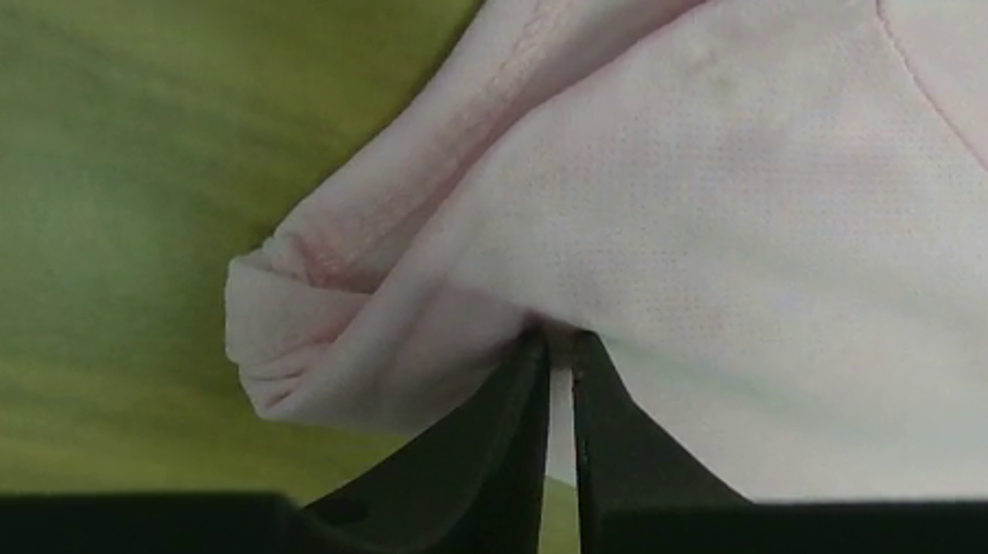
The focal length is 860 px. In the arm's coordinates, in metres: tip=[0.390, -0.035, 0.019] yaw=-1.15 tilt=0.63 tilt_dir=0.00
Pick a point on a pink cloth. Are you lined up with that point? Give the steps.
Pink cloth: pixel (910, 213)
Going straight down, the gripper lands at: (550, 344)
Offset right in the picture ≈ 0.065 m
Offset up in the picture ≈ 0.021 m
Picture right, in the arm's axes = (cos(yaw), sin(yaw)) = (cos(-1.15), sin(-1.15)) = (0.408, -0.913)
Picture up, in the arm's axes = (-sin(yaw), cos(yaw)) = (0.913, 0.408)
Move = offset right × picture right + offset up × picture up = 0.065 × (0.408, -0.913) + 0.021 × (0.913, 0.408) = (0.046, -0.051) m
Target = tip + move = (0.390, -0.035) + (0.046, -0.051) = (0.436, -0.086) m
Length of the move = √(0.046² + (-0.051)²) = 0.069 m
Lined up (within 0.02 m)? 0.069 ≥ 0.02, so no
